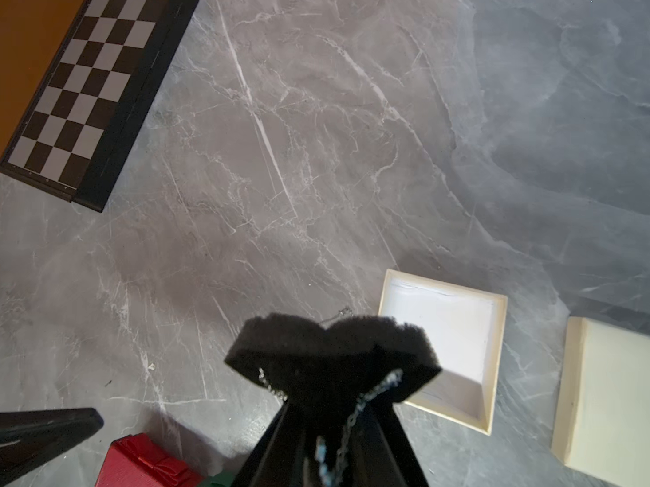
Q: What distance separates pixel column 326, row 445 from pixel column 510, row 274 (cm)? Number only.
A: 22.2
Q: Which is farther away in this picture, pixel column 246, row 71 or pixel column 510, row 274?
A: pixel column 246, row 71
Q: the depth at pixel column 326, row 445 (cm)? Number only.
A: 7.4
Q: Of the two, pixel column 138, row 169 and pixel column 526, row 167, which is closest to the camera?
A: pixel column 526, row 167
